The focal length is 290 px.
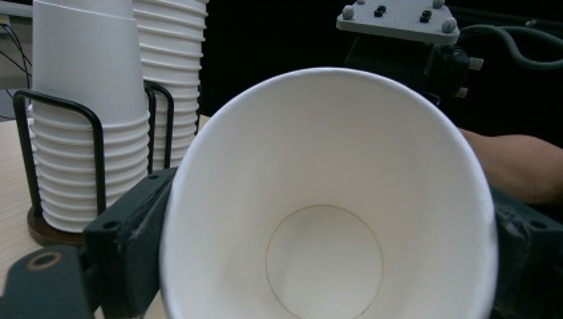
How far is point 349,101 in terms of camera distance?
0.09 metres

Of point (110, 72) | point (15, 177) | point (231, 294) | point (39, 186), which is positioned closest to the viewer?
point (231, 294)

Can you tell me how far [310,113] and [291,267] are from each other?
70mm

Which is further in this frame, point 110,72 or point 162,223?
point 110,72

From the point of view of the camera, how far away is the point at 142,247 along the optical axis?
6.7 centimetres

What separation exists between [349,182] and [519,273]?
0.201ft

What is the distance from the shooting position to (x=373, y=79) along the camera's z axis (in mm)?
82

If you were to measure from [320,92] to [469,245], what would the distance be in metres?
0.06

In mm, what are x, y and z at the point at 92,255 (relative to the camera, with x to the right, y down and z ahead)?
(-41, 21, 62)

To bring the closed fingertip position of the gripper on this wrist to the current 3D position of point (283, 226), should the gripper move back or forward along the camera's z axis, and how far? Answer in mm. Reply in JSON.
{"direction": "forward", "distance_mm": 19}

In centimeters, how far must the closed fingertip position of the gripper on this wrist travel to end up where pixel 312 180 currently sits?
0.8

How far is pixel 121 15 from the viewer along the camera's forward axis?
0.21 meters

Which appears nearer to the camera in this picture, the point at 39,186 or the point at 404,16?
the point at 404,16

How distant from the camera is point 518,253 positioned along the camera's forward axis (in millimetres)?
62

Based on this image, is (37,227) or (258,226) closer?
(258,226)

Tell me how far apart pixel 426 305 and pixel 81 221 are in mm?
264

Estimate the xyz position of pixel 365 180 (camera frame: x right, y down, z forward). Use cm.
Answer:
(3.2, 0.8, 10.8)

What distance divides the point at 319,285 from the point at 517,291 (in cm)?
7.2

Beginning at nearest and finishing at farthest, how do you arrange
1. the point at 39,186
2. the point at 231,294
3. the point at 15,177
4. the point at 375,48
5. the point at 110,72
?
the point at 231,294 → the point at 375,48 → the point at 110,72 → the point at 39,186 → the point at 15,177

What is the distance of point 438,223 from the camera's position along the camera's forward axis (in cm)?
8.2

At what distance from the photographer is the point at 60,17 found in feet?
0.63

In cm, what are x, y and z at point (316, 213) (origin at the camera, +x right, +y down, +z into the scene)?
(1.6, 2.5, 13.3)

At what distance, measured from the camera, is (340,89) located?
3.44 inches

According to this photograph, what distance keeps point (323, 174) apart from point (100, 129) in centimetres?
17.8

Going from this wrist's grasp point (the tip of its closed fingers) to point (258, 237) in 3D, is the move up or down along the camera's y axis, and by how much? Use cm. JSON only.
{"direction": "down", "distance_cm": 2.5}

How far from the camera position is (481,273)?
6.7 centimetres

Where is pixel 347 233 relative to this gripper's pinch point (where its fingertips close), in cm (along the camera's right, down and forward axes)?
(1.9, 2.5, 1.3)
